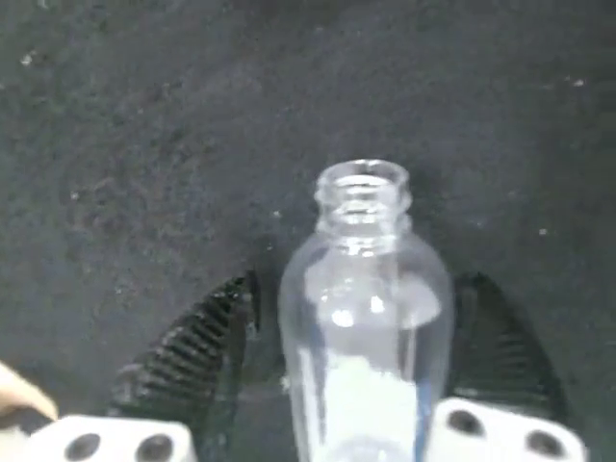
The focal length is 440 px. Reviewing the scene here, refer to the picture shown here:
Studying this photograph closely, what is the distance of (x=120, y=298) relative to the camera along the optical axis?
137mm

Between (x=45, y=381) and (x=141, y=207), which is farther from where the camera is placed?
(x=45, y=381)

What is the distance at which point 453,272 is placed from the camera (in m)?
0.13

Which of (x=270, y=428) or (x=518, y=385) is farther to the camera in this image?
(x=270, y=428)

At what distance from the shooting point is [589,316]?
0.440ft

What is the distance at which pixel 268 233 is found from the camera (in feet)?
0.41

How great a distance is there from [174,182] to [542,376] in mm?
97

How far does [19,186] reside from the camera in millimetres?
118

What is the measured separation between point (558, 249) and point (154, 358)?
110 mm

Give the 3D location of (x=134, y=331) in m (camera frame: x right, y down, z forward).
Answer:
(-0.055, 0.034, 0.142)

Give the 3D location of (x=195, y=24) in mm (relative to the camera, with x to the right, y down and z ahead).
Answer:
(-24, -46, 100)

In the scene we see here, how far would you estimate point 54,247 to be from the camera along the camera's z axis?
0.13m

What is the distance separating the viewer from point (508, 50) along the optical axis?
0.333ft

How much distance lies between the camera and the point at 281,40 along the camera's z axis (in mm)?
101

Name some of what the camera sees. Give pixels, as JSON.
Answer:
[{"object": "uncapped bottle", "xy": [362, 206]}]

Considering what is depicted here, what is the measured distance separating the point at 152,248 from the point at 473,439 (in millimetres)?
96

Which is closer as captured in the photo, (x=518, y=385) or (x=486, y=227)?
(x=518, y=385)
